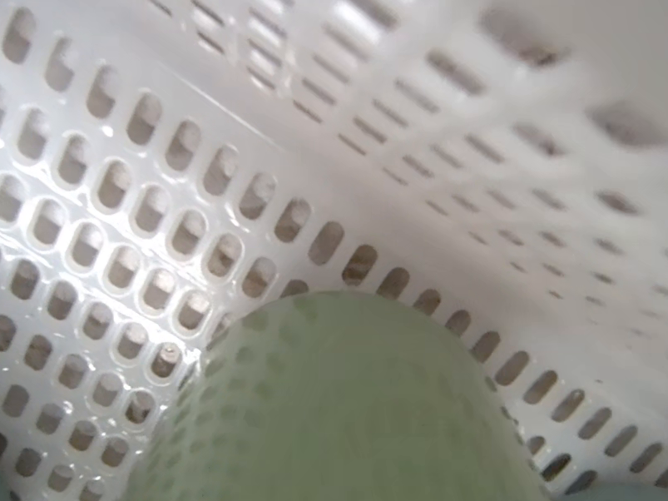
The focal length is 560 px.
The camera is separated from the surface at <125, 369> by 0.142 meters.
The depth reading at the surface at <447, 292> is 0.136 meters.
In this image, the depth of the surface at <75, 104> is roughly 0.125 meters.
